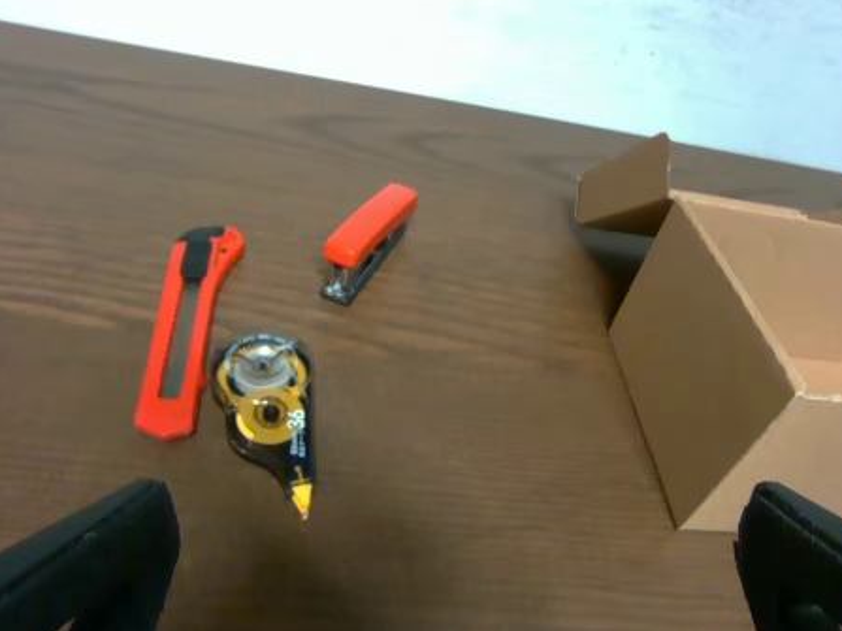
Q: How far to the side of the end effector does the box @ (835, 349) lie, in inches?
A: right 9.8 in
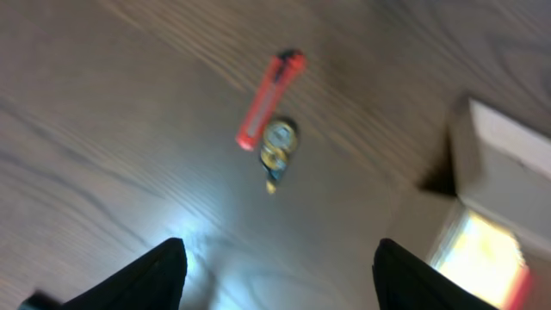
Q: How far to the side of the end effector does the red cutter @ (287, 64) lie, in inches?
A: right 0.6 in
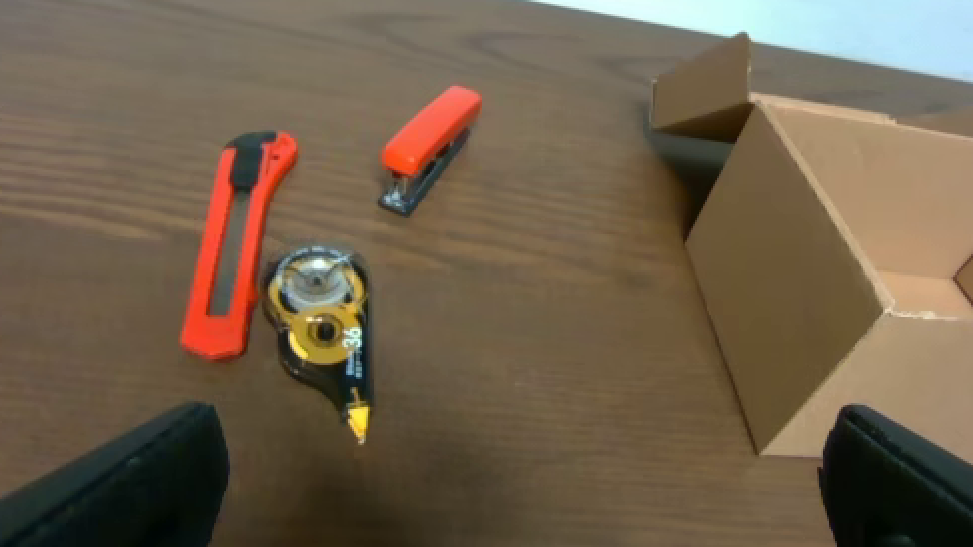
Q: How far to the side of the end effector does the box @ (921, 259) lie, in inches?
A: right 9.6 in
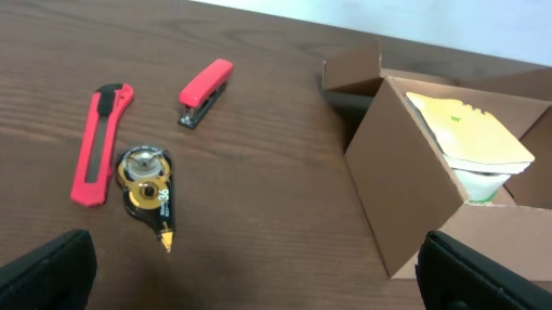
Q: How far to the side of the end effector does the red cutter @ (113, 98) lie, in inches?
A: left 5.4 in
